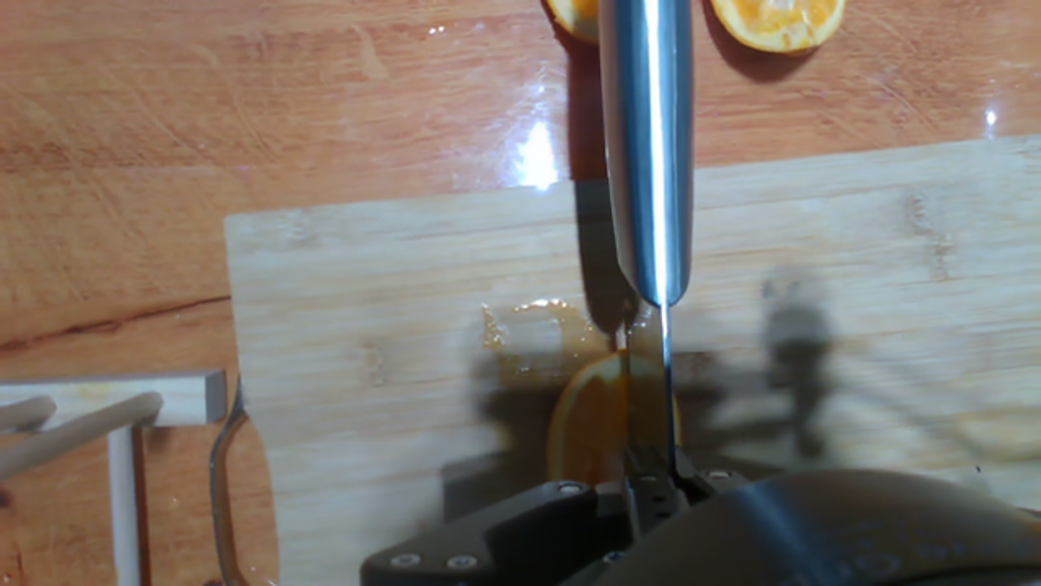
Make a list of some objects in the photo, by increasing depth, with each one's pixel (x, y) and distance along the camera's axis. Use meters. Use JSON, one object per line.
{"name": "orange slice", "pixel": [588, 437], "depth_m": 0.270}
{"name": "wooden cutting board", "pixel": [405, 363], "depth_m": 0.293}

